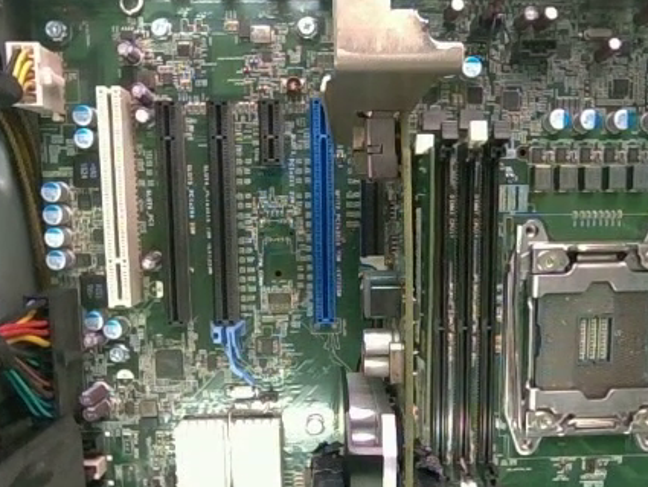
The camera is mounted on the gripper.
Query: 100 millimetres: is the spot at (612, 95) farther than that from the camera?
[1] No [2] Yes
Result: [2]
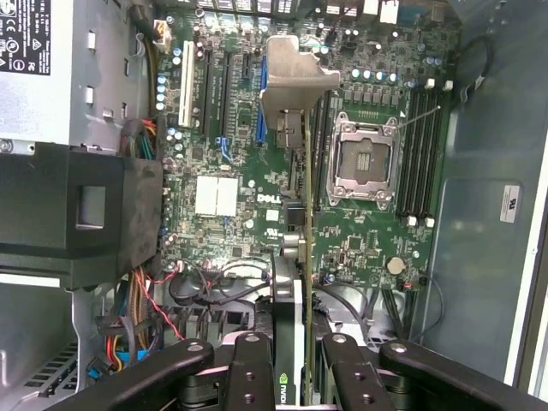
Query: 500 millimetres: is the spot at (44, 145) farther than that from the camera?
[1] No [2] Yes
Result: [1]
